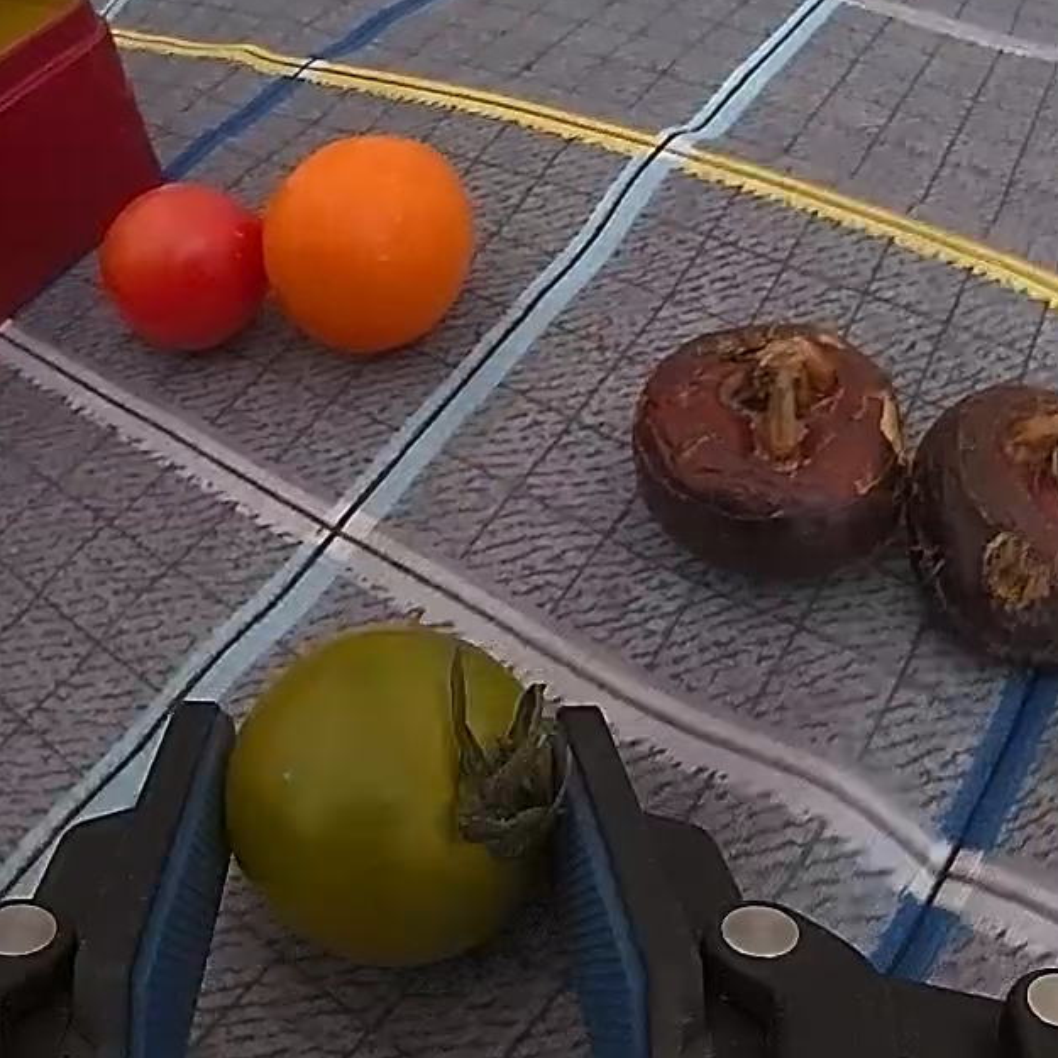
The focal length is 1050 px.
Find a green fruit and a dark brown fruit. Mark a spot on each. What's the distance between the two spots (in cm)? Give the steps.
Green fruit: pixel (391, 776), depth ≈ 10.1 cm
Dark brown fruit: pixel (1040, 530), depth ≈ 11.4 cm
Difference across the image ≈ 8.6 cm
Depth difference = 11.4 - 10.1 = 1.3 cm
Total distance = √(difference across the image² + depth difference²) = √(8.6² + 1.3²) = 8.7 cm
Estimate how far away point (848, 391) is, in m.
0.134
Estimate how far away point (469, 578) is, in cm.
15.2
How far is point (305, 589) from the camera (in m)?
0.156
